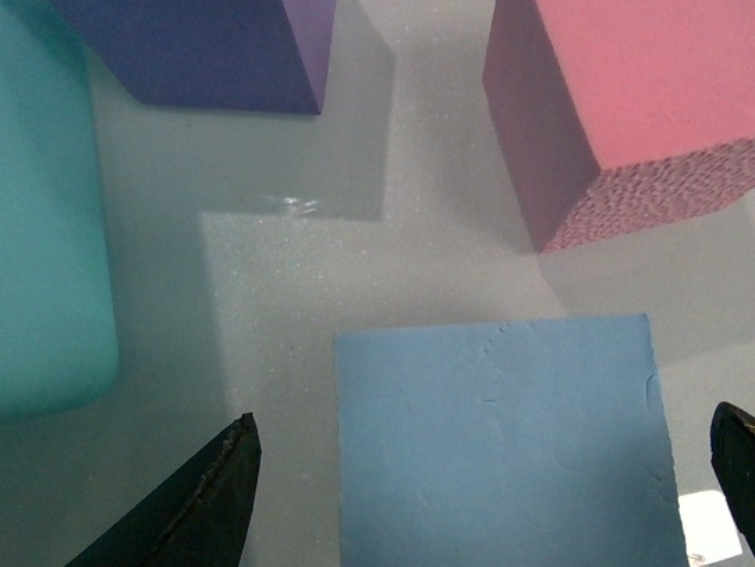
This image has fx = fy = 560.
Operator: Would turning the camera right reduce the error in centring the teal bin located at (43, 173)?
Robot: no
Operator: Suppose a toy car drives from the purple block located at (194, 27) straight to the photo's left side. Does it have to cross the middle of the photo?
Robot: no
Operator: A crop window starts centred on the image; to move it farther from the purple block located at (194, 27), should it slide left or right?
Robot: right
